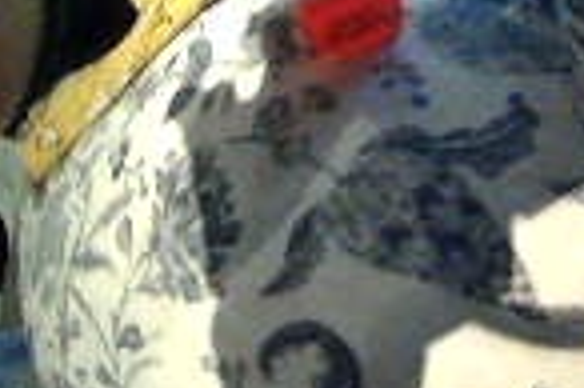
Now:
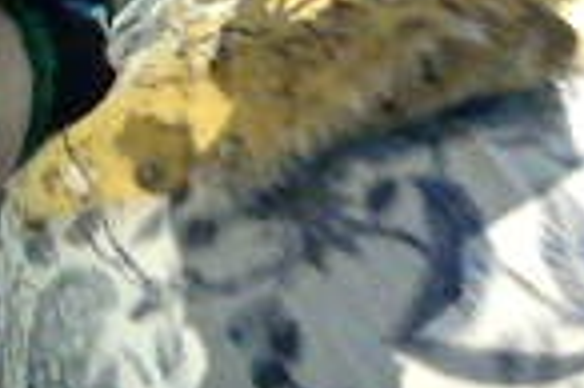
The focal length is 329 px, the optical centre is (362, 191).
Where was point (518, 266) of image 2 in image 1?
[220, 59]
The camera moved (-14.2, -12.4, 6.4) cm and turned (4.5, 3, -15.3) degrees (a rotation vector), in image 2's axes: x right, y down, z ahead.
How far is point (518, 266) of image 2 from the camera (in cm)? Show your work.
Match in image 1: (220, 59)
Lens distortion: too large to triangulate
Depth: about 12.5 cm
